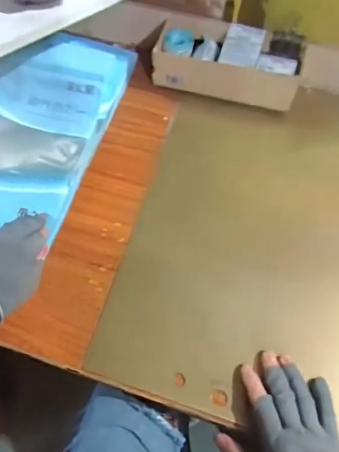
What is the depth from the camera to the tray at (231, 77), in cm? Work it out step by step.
Edges: (153, 48), (298, 80)
Actual size across the view ≈ 21.7 cm
Apparent size = √((298 - 153)² + (80 - 48)²) = 148 px
Focal length ≈ 440 px
Distance = focal length × actual size / apparent size = 440 × 21.7 / 148 = 64.5 cm
